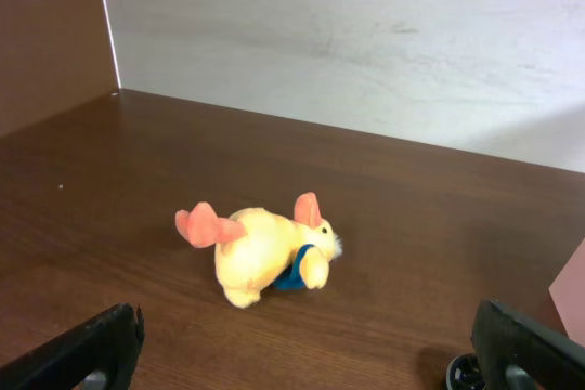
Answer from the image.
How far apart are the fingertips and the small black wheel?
19.8 cm
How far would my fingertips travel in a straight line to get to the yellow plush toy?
18.6 cm
